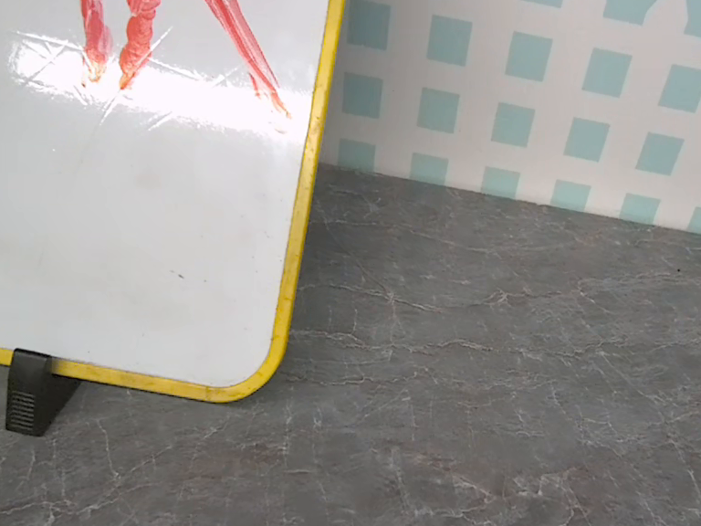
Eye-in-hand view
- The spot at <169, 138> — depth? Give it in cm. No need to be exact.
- About 26 centimeters.
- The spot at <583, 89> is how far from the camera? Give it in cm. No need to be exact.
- About 46 centimeters.
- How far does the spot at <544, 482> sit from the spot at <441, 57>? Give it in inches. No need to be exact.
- About 12 inches.
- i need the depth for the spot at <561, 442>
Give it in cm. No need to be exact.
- About 27 centimeters.
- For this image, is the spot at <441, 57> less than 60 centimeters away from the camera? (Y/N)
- Y.
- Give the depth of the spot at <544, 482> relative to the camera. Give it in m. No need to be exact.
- About 0.26 meters.
